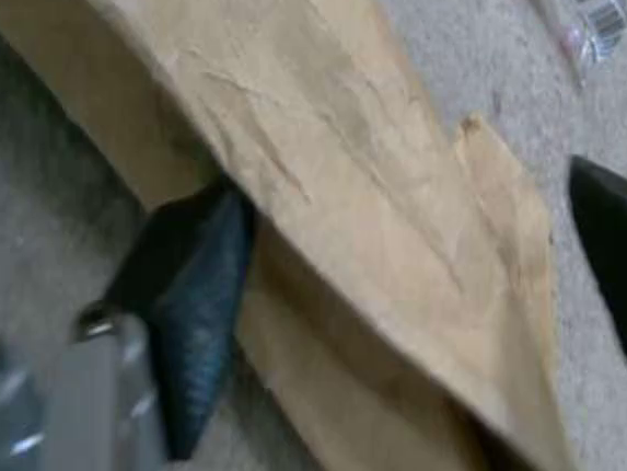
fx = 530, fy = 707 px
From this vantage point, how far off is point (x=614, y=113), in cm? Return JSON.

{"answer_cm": 34.3}

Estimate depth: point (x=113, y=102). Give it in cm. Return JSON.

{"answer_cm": 12.8}

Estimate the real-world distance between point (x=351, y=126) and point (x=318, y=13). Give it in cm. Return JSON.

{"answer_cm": 2.6}

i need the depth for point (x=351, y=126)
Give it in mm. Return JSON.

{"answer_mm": 135}

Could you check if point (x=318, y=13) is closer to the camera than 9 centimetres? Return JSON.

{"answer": false}

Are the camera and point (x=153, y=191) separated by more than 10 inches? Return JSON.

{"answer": false}

